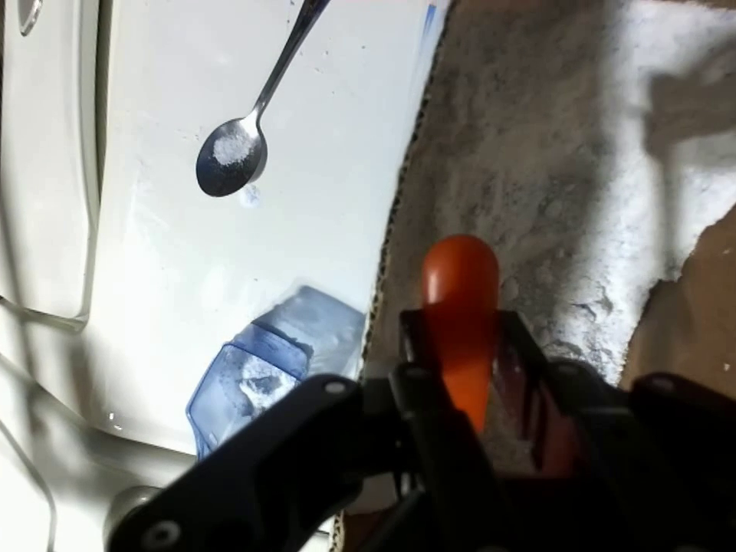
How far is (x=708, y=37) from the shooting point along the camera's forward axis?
236mm

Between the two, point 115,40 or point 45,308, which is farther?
point 45,308

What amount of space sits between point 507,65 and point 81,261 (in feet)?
1.17

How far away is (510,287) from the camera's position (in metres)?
0.36

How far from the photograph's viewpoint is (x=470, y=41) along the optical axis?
243mm

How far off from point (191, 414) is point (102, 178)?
189 mm

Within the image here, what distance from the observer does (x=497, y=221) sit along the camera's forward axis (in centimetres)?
33.5

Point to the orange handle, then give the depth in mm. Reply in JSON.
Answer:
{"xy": [461, 280], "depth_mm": 157}

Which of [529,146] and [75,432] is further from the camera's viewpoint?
[75,432]

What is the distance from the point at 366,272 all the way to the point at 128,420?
24.4 cm

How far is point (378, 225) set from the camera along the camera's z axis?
0.41 metres

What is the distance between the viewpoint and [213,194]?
1.332 feet

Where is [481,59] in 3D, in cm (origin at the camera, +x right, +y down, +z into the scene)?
(5.0, -9.5, 24.9)

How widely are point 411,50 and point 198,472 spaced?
0.34 meters

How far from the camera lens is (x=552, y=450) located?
121 millimetres

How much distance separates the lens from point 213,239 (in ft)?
1.38

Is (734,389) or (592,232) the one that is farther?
(592,232)

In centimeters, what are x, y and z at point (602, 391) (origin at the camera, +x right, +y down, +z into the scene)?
(5.0, 2.4, 12.0)
